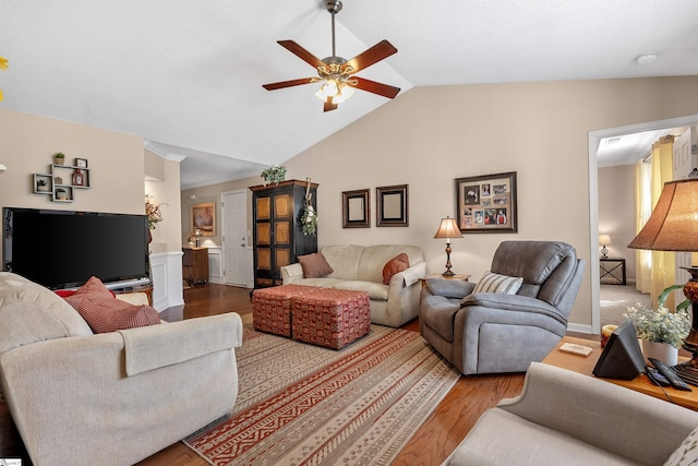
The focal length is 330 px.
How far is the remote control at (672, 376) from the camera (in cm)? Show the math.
Edges: (651, 358), (685, 390)
True size parallel to the image plane ≈ 17.5 cm
Apparent size = √((685 - 651)² + (390 - 358)²) = 47 px
Depth = focal length · true size / apparent size = 330 · 17.5 / 47 = 122.9 cm
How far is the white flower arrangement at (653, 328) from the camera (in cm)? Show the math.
Edges: (623, 315), (689, 331)
True size parallel to the image plane ≈ 27.3 cm
Apparent size = √((689 - 623)² + (331 - 315)²) = 68 px
Depth = focal length · true size / apparent size = 330 · 27.3 / 68 = 132.5 cm
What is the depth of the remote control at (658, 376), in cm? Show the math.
Edges: (646, 366), (669, 386)
True size parallel to the image plane ≈ 11.5 cm
Apparent size = √((669 - 646)² + (386 - 366)²) = 30 px
Depth = focal length · true size / apparent size = 330 · 11.5 / 30 = 126.5 cm
